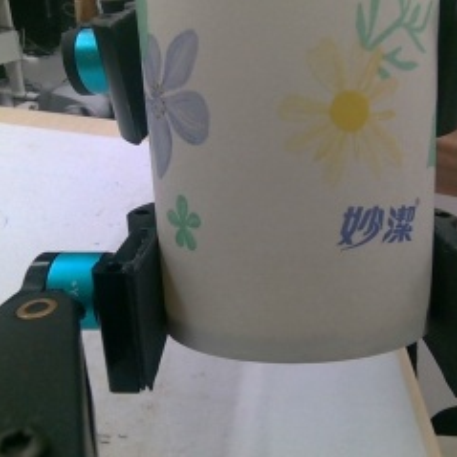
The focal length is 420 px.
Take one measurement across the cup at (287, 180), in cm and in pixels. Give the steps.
True size ≈ 5.6 cm
Edge pixels: (153, 180), (433, 180)
Size in the image = 433 − 153 = 280 px
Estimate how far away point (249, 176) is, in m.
0.072
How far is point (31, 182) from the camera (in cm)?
40.2
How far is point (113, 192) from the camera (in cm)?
40.8
